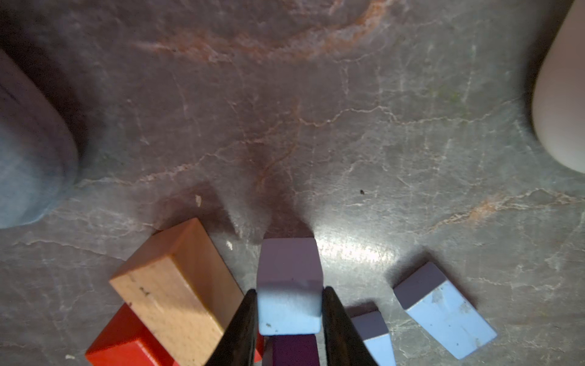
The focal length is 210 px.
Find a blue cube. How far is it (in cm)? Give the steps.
Pixel: (287, 311)
Edges: (256, 287), (323, 285)
Span in the image = √((323 − 256)² + (287 − 285)²) = 67 px
Physical span ≈ 2.9 cm
Distance from the camera = focal length × physical span / span in the image = 210 × 2.9 / 67 = 9.1 cm
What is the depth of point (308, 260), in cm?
9.8
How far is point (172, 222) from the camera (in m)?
0.11
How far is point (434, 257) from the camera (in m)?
0.12
